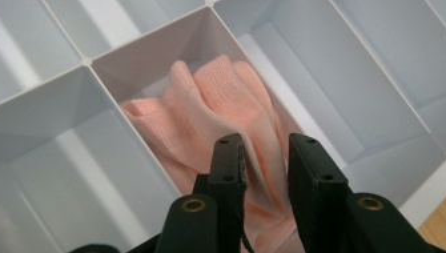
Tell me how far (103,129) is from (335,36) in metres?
0.137

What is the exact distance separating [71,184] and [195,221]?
115 millimetres

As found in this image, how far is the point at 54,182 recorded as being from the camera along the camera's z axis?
0.150 metres

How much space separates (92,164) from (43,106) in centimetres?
4.1

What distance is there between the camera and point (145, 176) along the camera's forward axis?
0.158m

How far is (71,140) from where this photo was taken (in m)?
0.156

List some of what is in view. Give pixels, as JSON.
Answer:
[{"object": "pink cloth", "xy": [226, 104]}]

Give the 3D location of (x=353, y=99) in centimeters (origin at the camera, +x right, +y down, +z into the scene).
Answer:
(7.9, -1.7, 17.1)

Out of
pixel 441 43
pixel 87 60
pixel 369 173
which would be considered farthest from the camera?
pixel 441 43

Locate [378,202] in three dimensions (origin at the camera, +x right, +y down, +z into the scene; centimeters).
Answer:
(3.7, 1.8, 6.5)

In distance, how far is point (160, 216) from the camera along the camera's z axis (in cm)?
15.4

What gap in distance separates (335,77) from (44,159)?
168 millimetres

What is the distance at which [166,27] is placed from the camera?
129 mm

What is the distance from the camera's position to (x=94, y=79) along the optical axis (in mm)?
123

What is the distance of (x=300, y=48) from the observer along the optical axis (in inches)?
7.32

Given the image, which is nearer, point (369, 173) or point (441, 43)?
point (369, 173)

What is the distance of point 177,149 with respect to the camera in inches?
4.77

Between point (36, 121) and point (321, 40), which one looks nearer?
point (36, 121)
